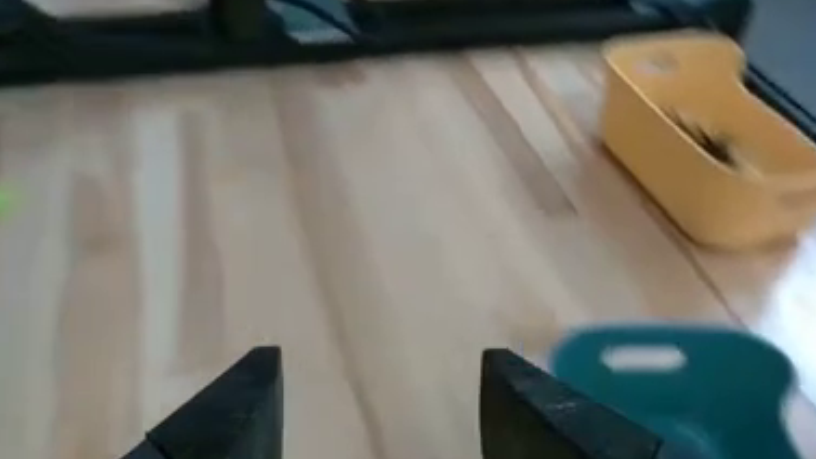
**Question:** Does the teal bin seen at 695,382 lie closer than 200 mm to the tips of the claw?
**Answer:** No

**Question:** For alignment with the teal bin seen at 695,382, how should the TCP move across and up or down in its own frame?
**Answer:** 148 mm right / 98 mm down

